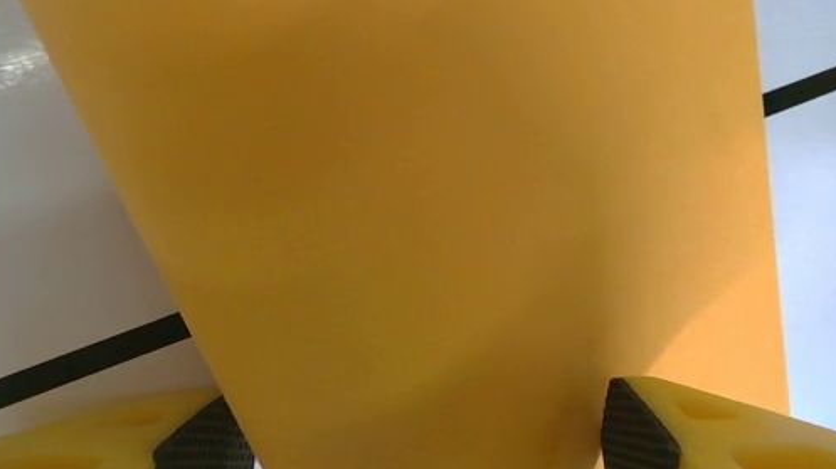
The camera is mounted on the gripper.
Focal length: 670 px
fingertip aim correction toward the paper seen at x=412, y=93: 0.1 cm to the left and 4.7 cm up
the paper seen at x=412, y=93 depth from viewpoint: 7.3 cm
